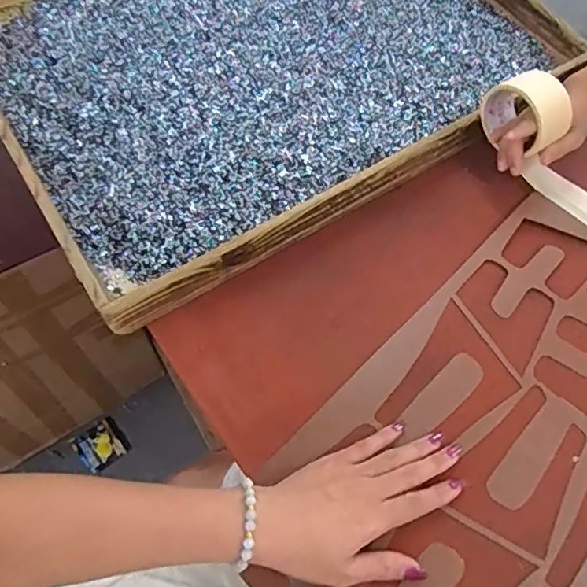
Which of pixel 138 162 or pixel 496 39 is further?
pixel 496 39

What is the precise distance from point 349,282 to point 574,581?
0.323 meters

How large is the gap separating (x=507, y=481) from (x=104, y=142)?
0.553 m

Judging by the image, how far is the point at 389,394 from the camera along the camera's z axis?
525mm

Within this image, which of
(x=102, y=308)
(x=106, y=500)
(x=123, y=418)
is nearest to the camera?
(x=106, y=500)

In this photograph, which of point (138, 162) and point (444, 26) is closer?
point (138, 162)

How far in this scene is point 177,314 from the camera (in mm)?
573

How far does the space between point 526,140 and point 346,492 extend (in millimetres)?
422

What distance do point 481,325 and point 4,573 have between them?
444mm

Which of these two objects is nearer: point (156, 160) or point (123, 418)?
point (156, 160)

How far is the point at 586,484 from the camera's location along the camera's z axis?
48.2cm

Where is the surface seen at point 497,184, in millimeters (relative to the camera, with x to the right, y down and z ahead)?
(246, -132, 633)

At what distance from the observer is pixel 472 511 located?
18.69 inches

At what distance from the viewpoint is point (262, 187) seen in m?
0.617

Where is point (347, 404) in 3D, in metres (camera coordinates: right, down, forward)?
(0.052, 0.102, 0.521)

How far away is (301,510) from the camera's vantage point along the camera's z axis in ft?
1.430

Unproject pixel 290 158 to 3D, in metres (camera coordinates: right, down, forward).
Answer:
(-0.002, -0.161, 0.637)

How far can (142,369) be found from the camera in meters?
1.171

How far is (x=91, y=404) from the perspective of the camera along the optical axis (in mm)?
1164

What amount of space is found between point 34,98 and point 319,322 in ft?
1.474

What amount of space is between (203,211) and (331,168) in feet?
0.508

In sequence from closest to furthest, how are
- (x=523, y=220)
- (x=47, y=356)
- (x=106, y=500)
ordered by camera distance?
1. (x=106, y=500)
2. (x=523, y=220)
3. (x=47, y=356)

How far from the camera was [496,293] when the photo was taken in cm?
57.6
